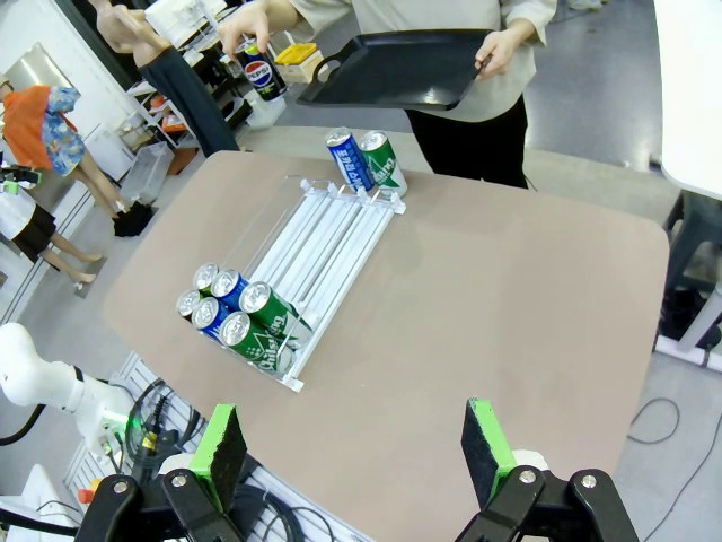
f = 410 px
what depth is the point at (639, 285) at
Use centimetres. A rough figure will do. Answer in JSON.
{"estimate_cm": 50}
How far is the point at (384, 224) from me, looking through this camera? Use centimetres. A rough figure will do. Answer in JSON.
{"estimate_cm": 73}
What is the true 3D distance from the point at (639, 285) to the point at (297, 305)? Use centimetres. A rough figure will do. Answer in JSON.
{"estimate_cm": 56}
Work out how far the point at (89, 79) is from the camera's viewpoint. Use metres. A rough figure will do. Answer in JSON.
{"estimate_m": 3.06}
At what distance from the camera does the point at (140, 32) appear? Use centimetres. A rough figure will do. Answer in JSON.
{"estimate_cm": 177}
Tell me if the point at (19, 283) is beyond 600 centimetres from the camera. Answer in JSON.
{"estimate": false}
